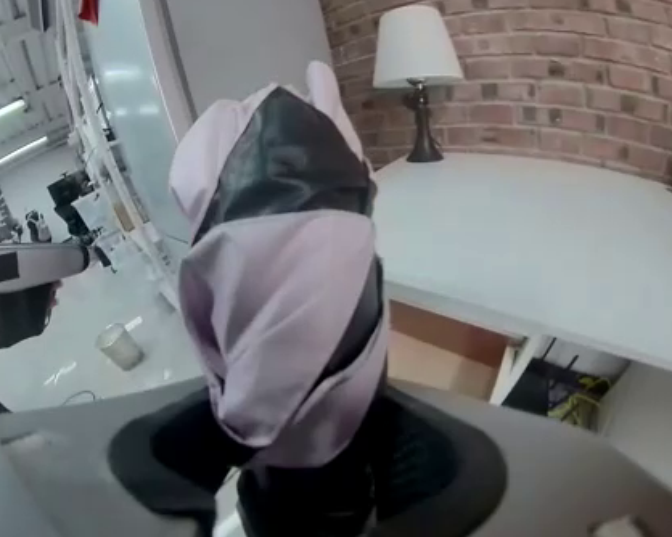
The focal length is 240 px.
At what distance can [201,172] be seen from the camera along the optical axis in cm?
7.3

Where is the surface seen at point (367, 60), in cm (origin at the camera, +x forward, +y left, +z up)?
(60.3, -11.4, 63.2)

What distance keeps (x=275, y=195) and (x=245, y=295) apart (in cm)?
2.8

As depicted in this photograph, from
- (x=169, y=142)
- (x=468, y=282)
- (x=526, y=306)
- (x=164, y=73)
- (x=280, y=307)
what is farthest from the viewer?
(x=169, y=142)

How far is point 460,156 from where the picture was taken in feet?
1.933

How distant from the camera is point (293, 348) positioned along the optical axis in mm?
61

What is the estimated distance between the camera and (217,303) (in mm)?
65

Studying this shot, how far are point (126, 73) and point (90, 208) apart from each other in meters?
1.813

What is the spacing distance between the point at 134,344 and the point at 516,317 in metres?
1.555

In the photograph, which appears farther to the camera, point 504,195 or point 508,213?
point 504,195

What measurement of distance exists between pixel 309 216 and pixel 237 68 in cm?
53.0

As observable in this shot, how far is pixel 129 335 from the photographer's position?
40.63 inches

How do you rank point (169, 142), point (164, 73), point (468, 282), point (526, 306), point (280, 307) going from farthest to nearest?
point (169, 142)
point (164, 73)
point (468, 282)
point (526, 306)
point (280, 307)

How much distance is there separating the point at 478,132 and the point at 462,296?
23.85 inches

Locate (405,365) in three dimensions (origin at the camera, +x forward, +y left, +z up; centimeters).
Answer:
(41.4, -12.5, -17.1)

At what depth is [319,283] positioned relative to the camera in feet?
0.203

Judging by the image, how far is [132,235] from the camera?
100.2cm

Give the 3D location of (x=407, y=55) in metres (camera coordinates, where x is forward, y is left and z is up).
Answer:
(0.402, -0.163, 0.440)

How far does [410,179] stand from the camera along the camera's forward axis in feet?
1.579

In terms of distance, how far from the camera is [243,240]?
0.060 m

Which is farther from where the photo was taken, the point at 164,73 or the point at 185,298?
the point at 164,73

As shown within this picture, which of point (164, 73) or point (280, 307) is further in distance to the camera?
point (164, 73)
